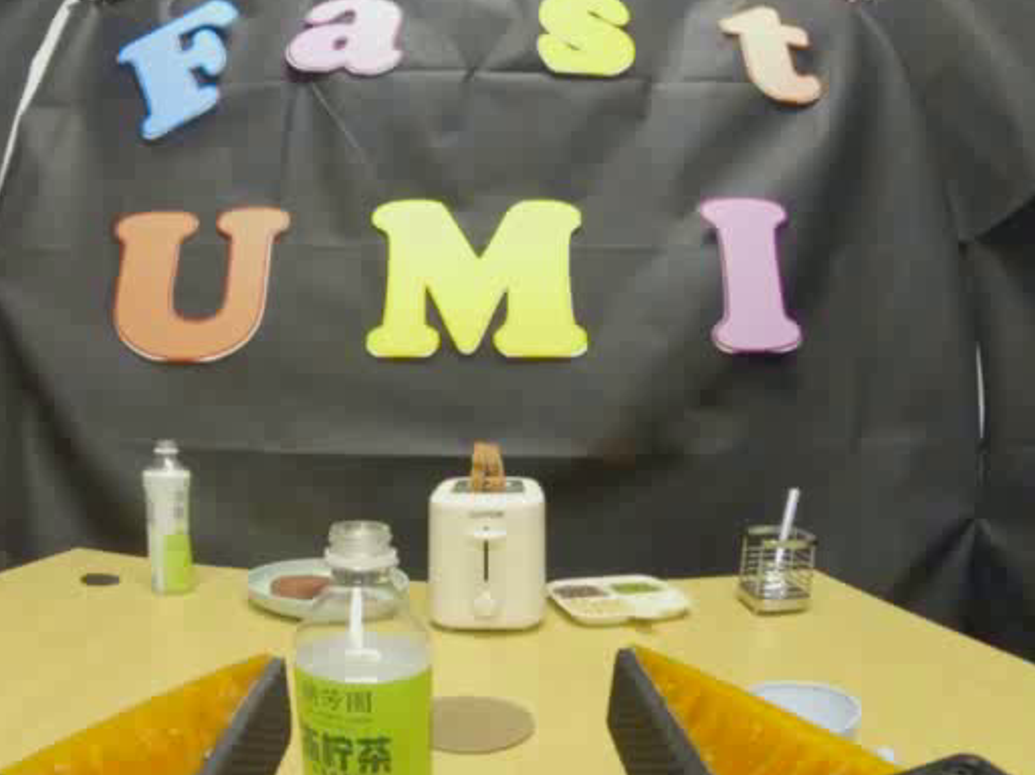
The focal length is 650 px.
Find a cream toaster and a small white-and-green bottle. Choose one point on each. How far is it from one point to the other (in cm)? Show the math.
Cream toaster: at (487, 551), depth ≈ 61.3 cm
Small white-and-green bottle: at (168, 521), depth ≈ 69.8 cm
Difference in the image plane ≈ 36.8 cm
Depth difference = 69.8 - 61.3 = 8.5 cm
Distance = √(difference in the image plane² + depth difference²) = √(36.8² + 8.5²) = 37.8 cm
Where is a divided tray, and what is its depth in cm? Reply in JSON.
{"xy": [620, 598], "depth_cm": 68.7}
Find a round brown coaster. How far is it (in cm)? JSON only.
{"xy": [483, 725], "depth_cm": 39.4}
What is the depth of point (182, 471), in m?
0.715
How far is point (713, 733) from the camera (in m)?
0.103
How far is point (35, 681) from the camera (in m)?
0.377
